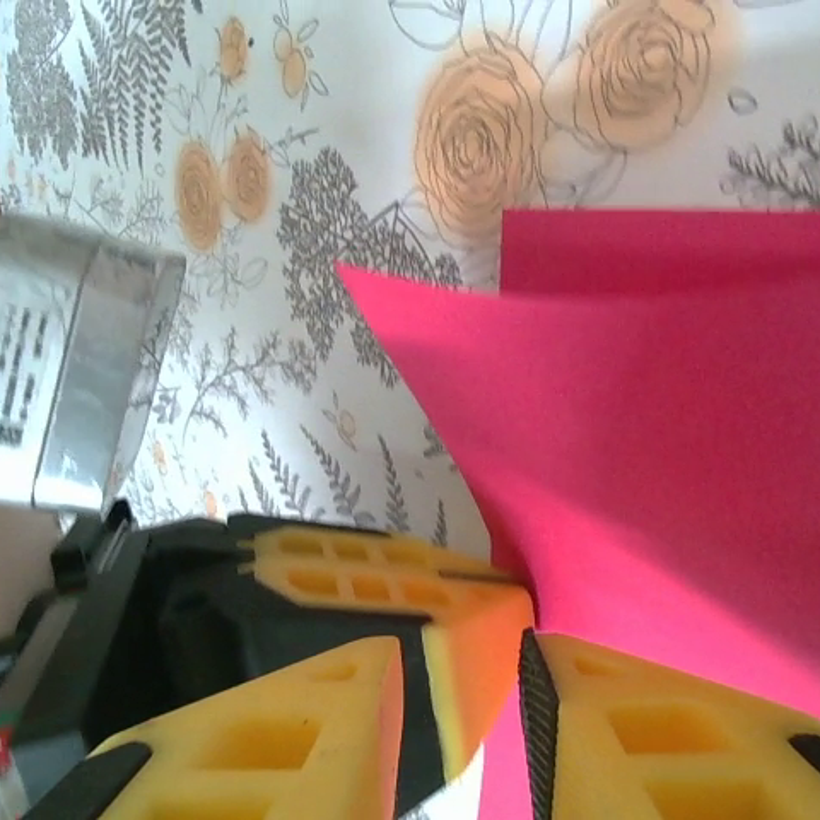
L/R offset to the pink paper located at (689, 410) from the tips? Answer in inches. Reply in plain English. -> Probably 1.5 inches to the right.
How far is the pink paper beyond where the jaws currently end, along the gripper axis? Answer in inches. Reply in plain English. -> Looks like 1.3 inches.
